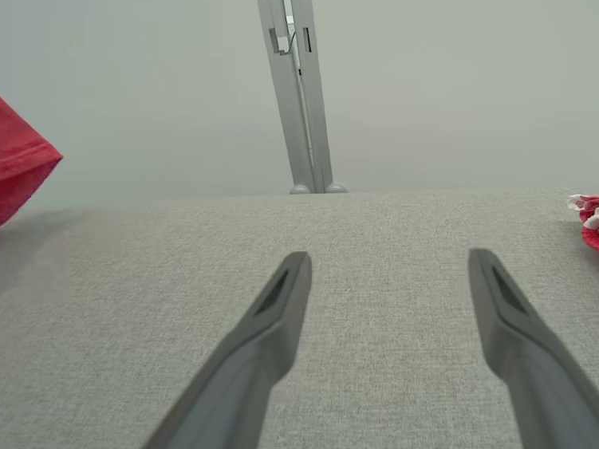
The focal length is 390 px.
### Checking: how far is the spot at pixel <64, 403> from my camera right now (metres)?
In this image, the depth of the spot at pixel <64, 403> is roughly 0.242 meters.

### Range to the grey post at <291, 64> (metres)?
The grey post at <291, 64> is at a depth of 0.648 meters.

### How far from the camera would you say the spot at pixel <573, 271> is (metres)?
The spot at pixel <573, 271> is at a depth of 0.255 meters.

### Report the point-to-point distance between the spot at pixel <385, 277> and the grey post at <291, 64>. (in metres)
The spot at pixel <385, 277> and the grey post at <291, 64> sit about 0.476 meters from each other.

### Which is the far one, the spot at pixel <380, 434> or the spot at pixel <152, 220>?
Between the spot at pixel <380, 434> and the spot at pixel <152, 220>, the greater distance from the camera belongs to the spot at pixel <152, 220>.

